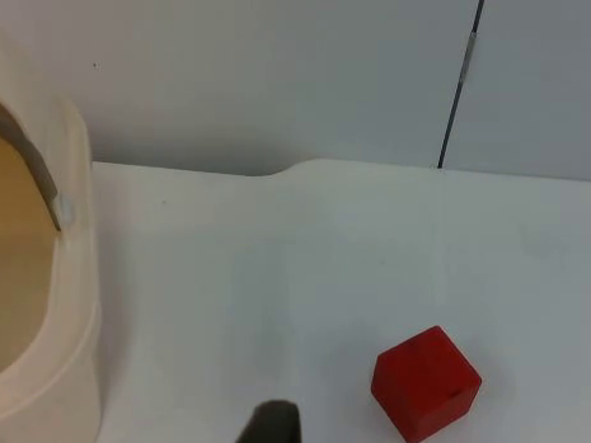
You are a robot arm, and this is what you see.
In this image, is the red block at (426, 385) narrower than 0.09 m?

yes

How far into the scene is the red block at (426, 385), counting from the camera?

0.498 m

